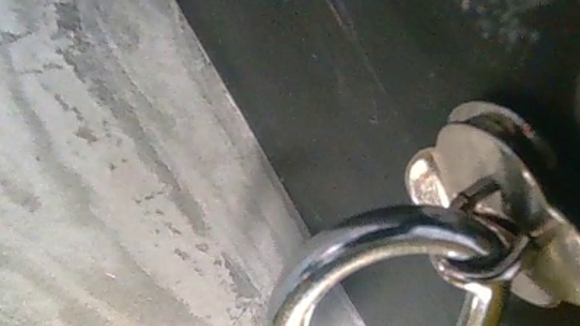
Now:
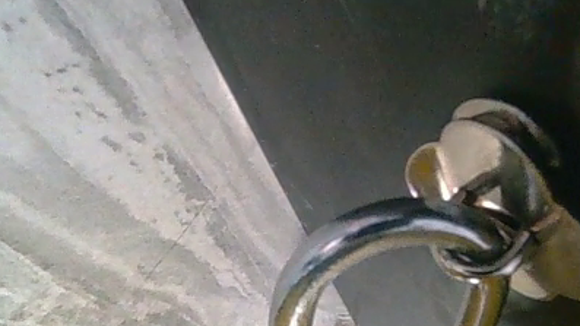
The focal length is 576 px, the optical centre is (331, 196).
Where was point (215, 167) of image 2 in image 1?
[263, 269]
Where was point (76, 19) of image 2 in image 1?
[165, 157]
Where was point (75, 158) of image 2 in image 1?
[151, 267]
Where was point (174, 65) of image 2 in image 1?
[237, 187]
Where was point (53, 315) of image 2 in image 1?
out of view
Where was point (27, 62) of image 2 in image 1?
[123, 192]
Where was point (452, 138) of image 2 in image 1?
moved
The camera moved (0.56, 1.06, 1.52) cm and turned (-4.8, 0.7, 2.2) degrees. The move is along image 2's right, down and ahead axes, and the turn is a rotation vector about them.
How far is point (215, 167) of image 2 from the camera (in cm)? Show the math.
Same point in image 1: (263, 269)
Lens distortion: small
With the camera's turn undone = (263, 269) rotated by (4.8, -0.7, -2.2) degrees = (258, 223)
Shift in y = 223 - 167 = 56 px
Pixels from centre = 223 - 196 = 27 px
Depth = (focal length * move down - pixels from centre * move ahead) / shift = (576 * 1.06 - 27 * 1.52) / 56 = (610.56 - 41.04) / 56 = 569.52 / 56 = 10.2 cm
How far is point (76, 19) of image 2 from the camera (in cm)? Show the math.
Same point in image 1: (165, 157)
Lens distortion: small
With the camera's turn undone = (165, 157) rotated by (4.8, -0.7, -2.2) degrees = (154, 115)
Shift in y = 115 - 19 = 96 px
Pixels from centre = 115 - 196 = -81 px
Depth = (focal length * move down - pixels from centre * move ahead) / shift = (576 * 1.06 - (-81) * 1.52) / 96 = (610.56 - (-123.12)) / 96 = 733.68 / 96 = 7.6 cm
